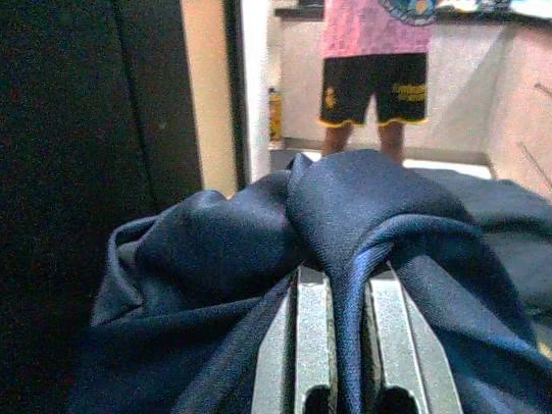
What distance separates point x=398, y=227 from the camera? Close to 9.1 centimeters.
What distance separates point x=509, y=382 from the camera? Close to 8.2 centimeters.
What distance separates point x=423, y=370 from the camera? Close to 6.8 centimeters.
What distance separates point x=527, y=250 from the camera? Close to 25.4 centimeters.
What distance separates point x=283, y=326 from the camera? Close to 7.6 centimeters.
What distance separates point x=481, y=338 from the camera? Close to 8.1 centimeters.
